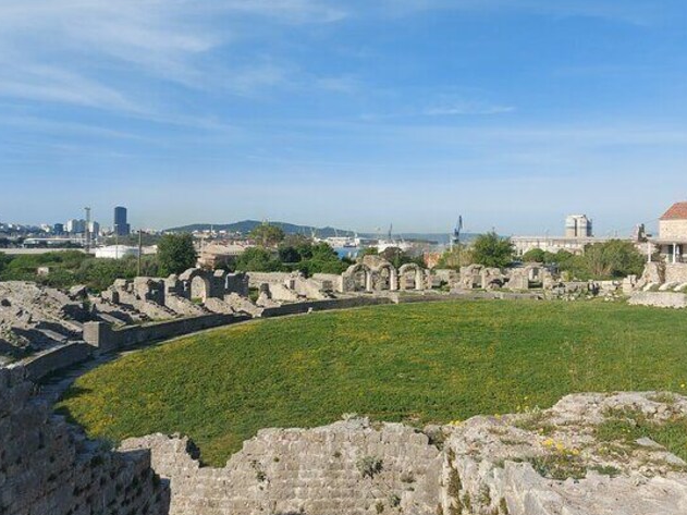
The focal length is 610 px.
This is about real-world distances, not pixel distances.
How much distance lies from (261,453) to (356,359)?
1234cm

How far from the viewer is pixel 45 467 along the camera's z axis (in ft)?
17.3

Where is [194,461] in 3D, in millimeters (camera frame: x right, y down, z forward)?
(-2435, 3346, 10134)

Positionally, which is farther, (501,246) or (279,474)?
(501,246)

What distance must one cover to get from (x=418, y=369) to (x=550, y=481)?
46.1 feet

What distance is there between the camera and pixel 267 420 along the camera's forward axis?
594 inches

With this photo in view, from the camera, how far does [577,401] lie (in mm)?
10475

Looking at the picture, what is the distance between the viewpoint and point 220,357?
22.8m

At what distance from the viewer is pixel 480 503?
6.89 metres

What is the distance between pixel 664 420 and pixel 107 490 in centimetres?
832

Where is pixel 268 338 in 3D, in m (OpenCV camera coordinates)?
(-3.24, 3.51, 26.67)

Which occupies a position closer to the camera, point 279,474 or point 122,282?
point 279,474

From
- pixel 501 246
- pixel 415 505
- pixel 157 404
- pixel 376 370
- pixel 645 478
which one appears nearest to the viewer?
pixel 645 478

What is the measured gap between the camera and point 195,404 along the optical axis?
16.8 meters

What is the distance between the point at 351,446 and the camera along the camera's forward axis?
375 inches

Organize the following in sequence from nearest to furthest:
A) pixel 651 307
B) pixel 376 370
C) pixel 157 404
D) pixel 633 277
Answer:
pixel 157 404, pixel 376 370, pixel 651 307, pixel 633 277

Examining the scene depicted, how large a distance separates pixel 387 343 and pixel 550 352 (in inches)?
260

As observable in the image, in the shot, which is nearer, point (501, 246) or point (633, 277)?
point (633, 277)

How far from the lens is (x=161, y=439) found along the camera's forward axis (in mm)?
10526

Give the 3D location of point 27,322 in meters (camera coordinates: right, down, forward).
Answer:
(-12.66, 2.64, 25.38)

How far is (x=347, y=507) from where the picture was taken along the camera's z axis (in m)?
9.35

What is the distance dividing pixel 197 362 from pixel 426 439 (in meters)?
14.3

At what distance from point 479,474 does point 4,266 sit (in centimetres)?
7624
